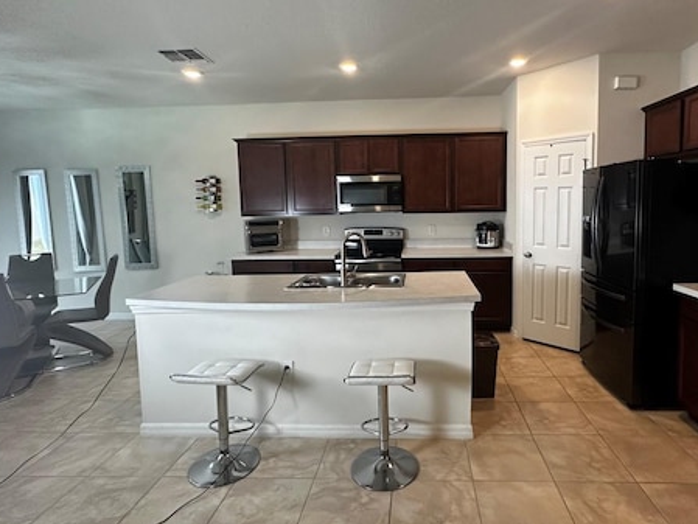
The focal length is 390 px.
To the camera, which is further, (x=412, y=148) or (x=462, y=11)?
(x=412, y=148)

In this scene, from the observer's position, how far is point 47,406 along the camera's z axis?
3.36m

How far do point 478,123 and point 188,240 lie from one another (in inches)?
155

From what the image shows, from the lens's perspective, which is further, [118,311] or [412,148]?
[118,311]

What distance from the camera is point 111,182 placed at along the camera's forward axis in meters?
5.42

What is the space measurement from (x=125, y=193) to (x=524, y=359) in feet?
16.9

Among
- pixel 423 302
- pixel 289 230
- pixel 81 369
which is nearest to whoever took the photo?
pixel 423 302

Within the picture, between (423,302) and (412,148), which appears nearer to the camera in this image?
(423,302)

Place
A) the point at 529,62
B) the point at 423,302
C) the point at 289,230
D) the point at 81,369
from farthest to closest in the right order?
the point at 289,230 → the point at 81,369 → the point at 529,62 → the point at 423,302

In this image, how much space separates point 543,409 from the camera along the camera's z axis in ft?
8.69

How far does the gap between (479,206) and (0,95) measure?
211 inches

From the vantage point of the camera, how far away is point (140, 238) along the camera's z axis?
17.8ft

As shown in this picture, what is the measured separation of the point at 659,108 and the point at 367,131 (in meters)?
2.99

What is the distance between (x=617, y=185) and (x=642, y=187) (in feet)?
0.72

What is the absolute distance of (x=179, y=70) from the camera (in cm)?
370

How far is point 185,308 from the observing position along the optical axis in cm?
258

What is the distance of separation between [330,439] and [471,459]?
0.87 meters

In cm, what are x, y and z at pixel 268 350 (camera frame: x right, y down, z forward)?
(-47, 54, 257)

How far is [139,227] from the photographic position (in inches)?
214

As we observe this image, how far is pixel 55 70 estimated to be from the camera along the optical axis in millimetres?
3779

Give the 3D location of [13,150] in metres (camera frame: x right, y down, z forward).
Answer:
(-4.21, -1.47, 5.54)

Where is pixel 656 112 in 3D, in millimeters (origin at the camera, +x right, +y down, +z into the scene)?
(2503, -1209, 2782)

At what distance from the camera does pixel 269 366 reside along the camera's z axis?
2577mm
